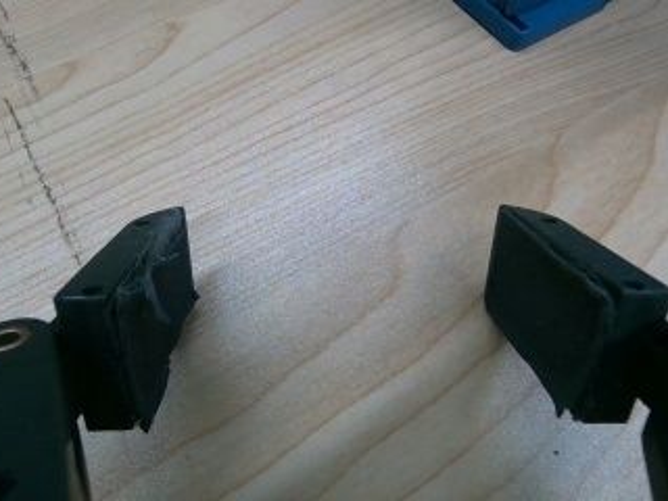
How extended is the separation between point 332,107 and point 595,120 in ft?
0.25

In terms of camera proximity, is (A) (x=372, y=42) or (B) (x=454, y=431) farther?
(A) (x=372, y=42)

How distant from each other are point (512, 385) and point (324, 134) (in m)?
0.08

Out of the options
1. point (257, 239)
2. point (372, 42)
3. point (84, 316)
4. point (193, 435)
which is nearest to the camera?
point (84, 316)

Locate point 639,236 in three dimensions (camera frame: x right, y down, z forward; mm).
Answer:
(77, -3, 118)

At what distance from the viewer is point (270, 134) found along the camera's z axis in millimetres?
126

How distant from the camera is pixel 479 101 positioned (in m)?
0.14

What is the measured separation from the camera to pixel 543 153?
128 millimetres

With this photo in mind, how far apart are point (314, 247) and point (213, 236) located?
0.03 m

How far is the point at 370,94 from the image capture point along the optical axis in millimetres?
135

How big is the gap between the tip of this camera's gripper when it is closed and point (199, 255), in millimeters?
33

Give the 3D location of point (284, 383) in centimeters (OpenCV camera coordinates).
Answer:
(-1.1, 2.9, 9.7)

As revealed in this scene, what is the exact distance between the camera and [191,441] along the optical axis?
0.300ft

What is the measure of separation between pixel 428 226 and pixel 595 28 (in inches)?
3.85

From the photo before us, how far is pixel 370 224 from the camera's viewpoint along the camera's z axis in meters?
0.12

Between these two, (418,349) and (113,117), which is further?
(113,117)

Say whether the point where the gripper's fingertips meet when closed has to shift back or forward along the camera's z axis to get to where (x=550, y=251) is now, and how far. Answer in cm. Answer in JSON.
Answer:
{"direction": "back", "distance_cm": 3.2}

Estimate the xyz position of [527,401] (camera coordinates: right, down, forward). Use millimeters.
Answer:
(41, 32, 99)

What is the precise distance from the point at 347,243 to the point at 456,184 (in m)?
0.03

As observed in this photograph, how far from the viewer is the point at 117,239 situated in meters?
0.08

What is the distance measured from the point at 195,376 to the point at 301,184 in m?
0.06

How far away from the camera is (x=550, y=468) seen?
9.3cm

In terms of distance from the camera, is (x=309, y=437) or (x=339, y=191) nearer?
(x=309, y=437)

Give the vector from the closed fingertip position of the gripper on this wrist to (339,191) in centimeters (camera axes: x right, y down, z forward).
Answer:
(0.2, -1.1, 1.2)

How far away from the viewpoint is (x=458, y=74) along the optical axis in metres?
0.14

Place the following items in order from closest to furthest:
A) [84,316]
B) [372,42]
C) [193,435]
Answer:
[84,316]
[193,435]
[372,42]

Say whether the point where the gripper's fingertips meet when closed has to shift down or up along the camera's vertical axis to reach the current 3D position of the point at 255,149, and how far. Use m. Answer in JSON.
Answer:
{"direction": "up", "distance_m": 0.023}
